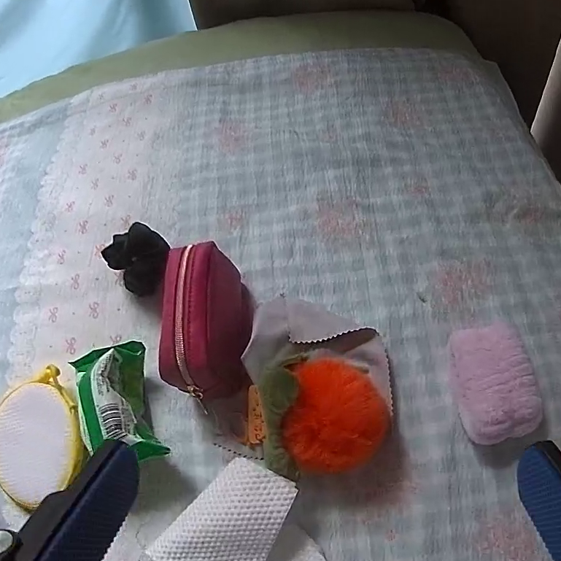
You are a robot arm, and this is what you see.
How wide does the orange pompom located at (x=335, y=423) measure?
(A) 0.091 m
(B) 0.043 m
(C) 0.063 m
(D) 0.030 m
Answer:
(C) 0.063 m
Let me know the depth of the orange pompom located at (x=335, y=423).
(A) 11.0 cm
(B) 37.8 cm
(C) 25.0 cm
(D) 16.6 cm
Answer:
(C) 25.0 cm
